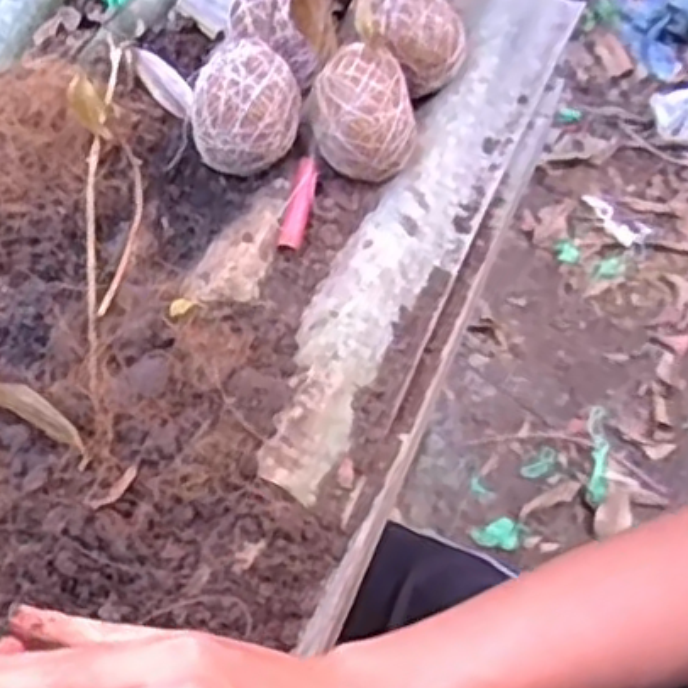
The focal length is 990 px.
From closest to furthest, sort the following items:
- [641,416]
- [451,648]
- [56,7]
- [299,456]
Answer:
1. [451,648]
2. [299,456]
3. [56,7]
4. [641,416]

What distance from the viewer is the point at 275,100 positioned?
55.7 cm

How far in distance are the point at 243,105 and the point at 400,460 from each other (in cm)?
21.4

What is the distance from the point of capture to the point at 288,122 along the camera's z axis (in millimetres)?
572

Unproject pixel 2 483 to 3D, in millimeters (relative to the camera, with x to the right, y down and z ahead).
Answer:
(-169, 69, 479)

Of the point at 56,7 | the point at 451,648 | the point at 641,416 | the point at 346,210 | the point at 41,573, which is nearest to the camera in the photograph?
the point at 451,648

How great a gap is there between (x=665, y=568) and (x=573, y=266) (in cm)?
106.4

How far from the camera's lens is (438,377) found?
564 millimetres

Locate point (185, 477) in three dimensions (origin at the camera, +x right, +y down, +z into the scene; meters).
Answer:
(-0.077, 0.065, 0.475)

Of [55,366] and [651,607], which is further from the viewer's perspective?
[55,366]

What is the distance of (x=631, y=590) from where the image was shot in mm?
412

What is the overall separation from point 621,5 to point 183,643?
1543mm

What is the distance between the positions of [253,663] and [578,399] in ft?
3.374

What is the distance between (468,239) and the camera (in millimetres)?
600

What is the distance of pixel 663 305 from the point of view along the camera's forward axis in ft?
4.631

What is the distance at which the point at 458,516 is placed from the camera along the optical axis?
1.243m

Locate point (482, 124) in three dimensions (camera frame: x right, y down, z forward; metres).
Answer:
(0.088, -0.140, 0.639)

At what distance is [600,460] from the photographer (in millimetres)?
1279

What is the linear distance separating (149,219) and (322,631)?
25.8cm

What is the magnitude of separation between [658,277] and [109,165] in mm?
1044

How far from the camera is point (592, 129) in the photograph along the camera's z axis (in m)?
1.599

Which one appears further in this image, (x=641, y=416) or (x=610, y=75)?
(x=610, y=75)
